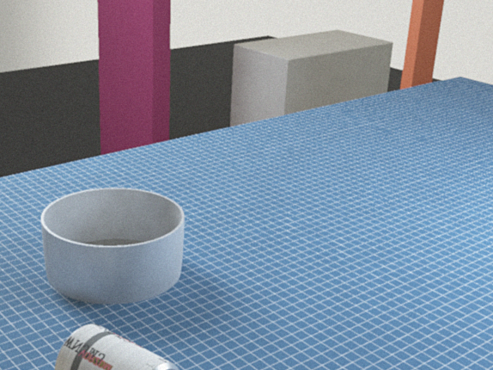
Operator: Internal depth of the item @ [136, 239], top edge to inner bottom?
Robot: 3 in
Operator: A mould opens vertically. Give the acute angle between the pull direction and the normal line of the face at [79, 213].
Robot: 89 degrees
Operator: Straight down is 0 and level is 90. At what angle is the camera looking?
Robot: 68 degrees
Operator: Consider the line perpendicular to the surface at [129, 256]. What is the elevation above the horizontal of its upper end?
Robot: 0 degrees
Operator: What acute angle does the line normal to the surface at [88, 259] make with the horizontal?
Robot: 1 degree
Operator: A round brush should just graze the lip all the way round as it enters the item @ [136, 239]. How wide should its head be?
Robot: 7 in
